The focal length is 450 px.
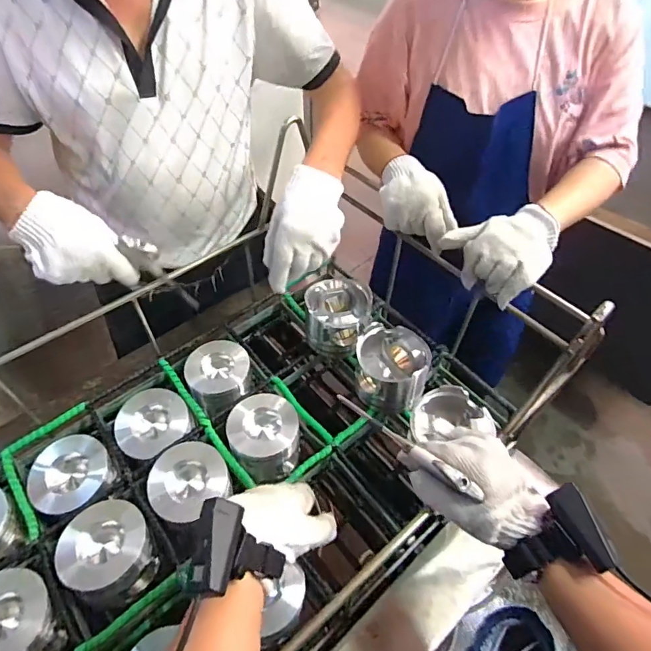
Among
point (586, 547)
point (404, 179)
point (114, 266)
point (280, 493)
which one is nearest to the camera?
point (586, 547)

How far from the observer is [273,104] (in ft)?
4.07

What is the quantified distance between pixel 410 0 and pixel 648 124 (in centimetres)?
161.3

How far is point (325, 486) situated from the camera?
2.695 feet

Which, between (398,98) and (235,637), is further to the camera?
(398,98)

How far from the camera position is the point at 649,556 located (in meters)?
1.31

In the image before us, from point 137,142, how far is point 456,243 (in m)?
0.49

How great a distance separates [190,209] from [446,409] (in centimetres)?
51.5

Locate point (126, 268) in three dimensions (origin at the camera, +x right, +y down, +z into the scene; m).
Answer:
(-0.274, -0.079, 0.606)

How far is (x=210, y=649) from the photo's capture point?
0.35 m

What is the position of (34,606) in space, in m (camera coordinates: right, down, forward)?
(-0.357, 0.342, 0.559)

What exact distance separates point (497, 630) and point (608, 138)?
685 mm

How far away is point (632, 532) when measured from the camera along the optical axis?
4.463ft

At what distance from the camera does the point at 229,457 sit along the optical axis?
67.2 centimetres

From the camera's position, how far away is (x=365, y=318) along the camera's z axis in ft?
2.47

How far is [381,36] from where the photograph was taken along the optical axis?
701 millimetres

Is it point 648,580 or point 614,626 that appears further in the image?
point 648,580

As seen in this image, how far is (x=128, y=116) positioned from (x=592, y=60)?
690 millimetres

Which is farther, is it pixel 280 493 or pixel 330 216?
pixel 330 216

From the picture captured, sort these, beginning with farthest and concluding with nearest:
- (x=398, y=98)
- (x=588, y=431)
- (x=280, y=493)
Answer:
(x=588, y=431) → (x=398, y=98) → (x=280, y=493)

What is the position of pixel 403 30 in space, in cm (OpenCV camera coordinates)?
(11.9, -45.6, 67.1)

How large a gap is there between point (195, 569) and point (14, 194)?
1.630 ft

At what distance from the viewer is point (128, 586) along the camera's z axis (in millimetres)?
608
